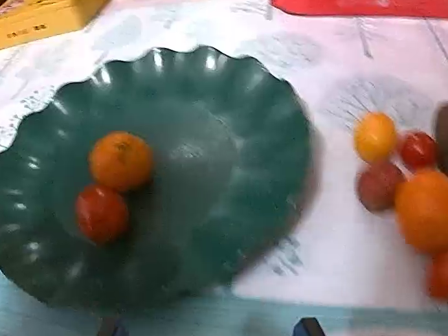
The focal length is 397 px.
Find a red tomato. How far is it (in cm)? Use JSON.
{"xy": [101, 213], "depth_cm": 23.3}
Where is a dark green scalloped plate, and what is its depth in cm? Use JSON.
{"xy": [247, 166], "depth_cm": 26.4}
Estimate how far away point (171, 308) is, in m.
0.222
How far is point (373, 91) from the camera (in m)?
0.299
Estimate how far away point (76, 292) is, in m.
0.214
